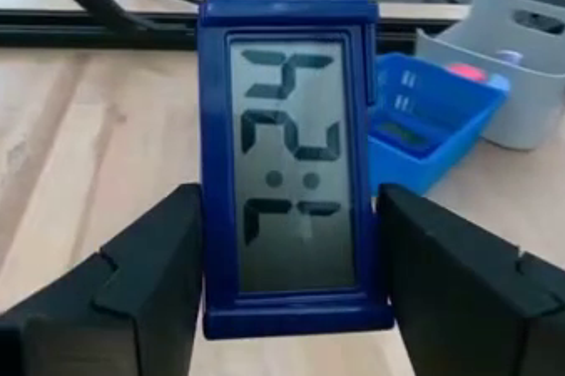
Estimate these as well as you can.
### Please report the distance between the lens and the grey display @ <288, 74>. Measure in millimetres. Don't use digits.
ninety-seven millimetres

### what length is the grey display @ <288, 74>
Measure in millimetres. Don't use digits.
forty-four millimetres

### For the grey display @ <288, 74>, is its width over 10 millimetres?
yes

